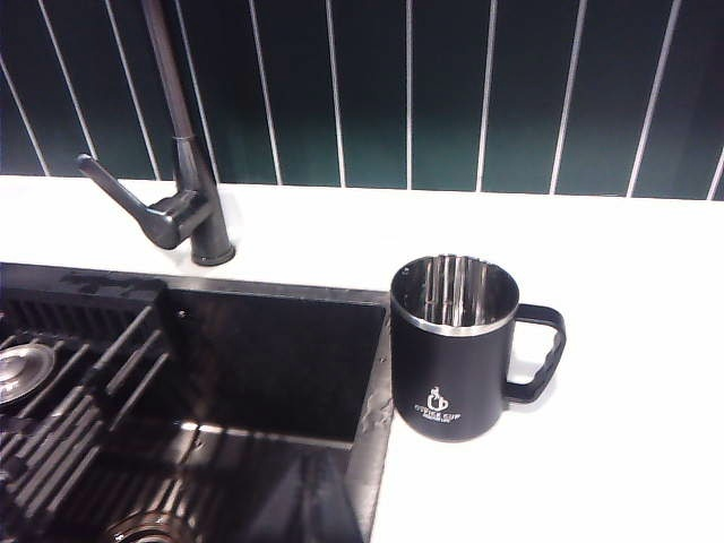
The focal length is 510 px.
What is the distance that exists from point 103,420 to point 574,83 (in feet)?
1.754

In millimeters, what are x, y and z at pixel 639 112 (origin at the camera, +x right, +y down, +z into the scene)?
(261, -152, 498)

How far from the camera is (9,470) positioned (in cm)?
37.4

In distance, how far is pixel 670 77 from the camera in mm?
476

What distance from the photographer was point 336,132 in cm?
56.3

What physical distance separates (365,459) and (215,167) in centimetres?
40.3

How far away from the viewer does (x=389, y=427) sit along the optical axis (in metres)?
0.379

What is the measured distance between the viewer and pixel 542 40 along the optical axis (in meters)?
0.478

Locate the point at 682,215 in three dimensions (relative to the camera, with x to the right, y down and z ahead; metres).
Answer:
(0.324, -0.056, 0.533)

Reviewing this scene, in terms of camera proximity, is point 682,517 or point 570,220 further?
point 570,220

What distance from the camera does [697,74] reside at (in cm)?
47.0

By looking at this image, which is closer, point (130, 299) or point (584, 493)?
point (584, 493)

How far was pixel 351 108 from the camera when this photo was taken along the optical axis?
1.787 feet

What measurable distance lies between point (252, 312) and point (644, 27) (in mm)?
451

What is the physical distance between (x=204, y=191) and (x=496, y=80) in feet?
1.028

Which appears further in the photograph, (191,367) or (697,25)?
(191,367)

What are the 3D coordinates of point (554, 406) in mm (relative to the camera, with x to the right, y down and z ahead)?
(142, 104, 392)

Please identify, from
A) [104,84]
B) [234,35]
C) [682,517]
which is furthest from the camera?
[104,84]

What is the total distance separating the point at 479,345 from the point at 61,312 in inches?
18.10

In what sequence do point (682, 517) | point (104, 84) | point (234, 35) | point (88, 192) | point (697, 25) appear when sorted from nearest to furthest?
point (682, 517)
point (697, 25)
point (234, 35)
point (104, 84)
point (88, 192)

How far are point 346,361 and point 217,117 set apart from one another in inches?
12.05

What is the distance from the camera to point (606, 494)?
33.1cm

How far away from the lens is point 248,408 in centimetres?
60.5
